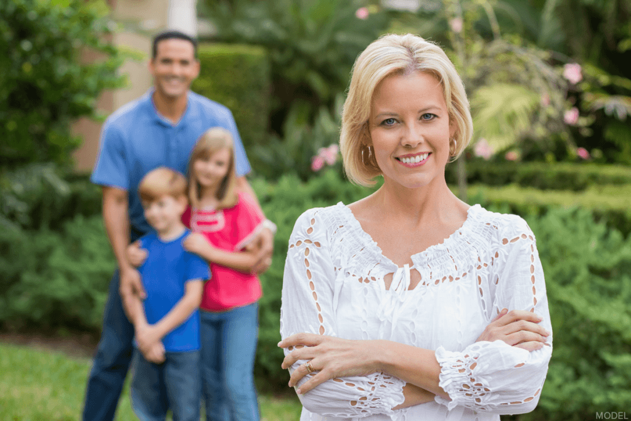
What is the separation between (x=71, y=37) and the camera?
20.0 feet

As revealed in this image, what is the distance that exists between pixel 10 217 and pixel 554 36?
1019 centimetres

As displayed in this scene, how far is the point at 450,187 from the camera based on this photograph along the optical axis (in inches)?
286

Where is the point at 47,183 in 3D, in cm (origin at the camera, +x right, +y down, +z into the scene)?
(-322, -32, 780)

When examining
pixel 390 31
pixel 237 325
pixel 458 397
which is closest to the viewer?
pixel 458 397

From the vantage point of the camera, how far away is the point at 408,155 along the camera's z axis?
6.27 ft

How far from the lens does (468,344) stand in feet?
6.11

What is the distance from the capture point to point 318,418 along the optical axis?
6.69 ft

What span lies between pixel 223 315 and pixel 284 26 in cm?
1301

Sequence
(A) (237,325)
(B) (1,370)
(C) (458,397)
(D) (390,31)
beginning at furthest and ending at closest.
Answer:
(D) (390,31)
(B) (1,370)
(A) (237,325)
(C) (458,397)

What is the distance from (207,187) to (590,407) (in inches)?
116

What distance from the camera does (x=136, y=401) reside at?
3.37 meters

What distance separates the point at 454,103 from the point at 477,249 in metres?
0.45

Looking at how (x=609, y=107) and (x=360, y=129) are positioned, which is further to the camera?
(x=609, y=107)

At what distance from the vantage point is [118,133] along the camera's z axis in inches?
135

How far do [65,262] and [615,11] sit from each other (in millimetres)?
9509

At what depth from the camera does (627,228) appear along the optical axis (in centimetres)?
551

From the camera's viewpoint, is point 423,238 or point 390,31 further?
point 390,31

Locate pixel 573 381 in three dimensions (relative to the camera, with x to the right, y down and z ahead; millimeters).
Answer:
(1750, 1158, 4406)

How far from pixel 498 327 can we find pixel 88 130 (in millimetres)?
12259

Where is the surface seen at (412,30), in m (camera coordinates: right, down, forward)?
(1.46, -2.71, 9.77)

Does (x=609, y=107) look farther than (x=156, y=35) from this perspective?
Yes

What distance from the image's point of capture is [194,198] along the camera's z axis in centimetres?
337
